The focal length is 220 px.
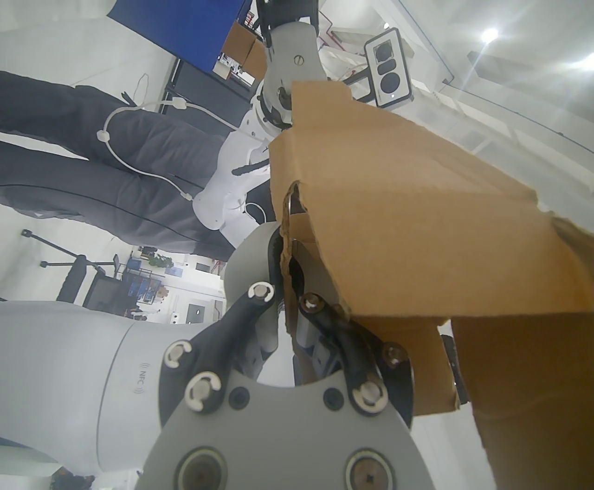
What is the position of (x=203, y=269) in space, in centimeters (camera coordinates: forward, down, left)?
(532.8, 60.2, 205.3)

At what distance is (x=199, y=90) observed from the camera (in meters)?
3.393

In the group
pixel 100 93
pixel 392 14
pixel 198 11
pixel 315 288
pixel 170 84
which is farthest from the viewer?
pixel 392 14

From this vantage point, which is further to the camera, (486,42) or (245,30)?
(486,42)

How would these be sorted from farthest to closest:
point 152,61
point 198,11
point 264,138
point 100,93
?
point 152,61 → point 100,93 → point 198,11 → point 264,138

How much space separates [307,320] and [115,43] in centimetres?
257.5

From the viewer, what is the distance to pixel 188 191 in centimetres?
73.0

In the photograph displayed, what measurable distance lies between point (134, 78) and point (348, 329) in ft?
10.632

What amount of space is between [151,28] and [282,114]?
42.4 cm

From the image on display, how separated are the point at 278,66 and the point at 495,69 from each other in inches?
242.07

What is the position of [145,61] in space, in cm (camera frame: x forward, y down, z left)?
(234.4, -206.1, 160.6)

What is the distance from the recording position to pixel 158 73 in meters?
2.879

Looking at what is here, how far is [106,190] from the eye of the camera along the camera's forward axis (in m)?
0.642

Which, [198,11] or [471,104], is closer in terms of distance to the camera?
[198,11]

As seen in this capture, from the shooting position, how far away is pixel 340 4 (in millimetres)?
5118

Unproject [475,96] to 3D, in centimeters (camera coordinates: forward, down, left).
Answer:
(415.3, -297.2, -376.6)

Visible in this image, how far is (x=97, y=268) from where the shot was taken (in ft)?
5.841

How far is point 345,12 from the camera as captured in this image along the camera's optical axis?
5235 mm

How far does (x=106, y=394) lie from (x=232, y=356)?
1.039ft

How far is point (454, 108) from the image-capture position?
466.0cm

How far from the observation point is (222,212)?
0.440 metres

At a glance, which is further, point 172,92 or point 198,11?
point 172,92

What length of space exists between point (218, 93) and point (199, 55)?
3623 millimetres
